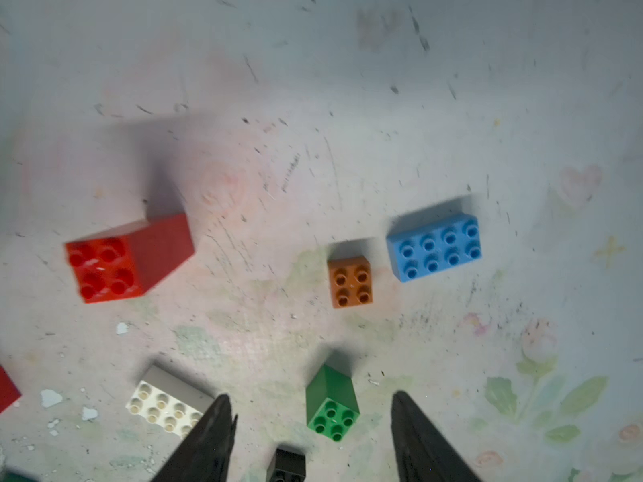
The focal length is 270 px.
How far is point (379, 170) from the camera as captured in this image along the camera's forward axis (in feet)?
0.71

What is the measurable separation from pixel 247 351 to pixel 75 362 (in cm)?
15.5

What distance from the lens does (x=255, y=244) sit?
0.22 metres

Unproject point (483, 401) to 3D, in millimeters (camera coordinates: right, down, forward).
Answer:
(159, 149, 275)

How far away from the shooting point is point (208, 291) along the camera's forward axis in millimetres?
224

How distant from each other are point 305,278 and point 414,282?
9.4 cm

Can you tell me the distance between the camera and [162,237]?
0.551 ft

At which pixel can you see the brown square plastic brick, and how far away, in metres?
[350, 281], 0.214 metres

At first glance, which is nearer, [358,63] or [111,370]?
[358,63]

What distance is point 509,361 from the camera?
0.27m

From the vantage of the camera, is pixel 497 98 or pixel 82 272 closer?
pixel 82 272

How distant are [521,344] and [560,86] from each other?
0.20 metres

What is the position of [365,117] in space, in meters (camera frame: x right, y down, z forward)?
(0.032, -0.086, 0.206)

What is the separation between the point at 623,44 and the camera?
0.21m

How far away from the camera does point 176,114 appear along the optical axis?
7.63 inches

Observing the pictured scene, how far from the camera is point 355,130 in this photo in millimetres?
208

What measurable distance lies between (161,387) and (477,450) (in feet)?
1.05

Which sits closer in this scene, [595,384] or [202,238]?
[202,238]
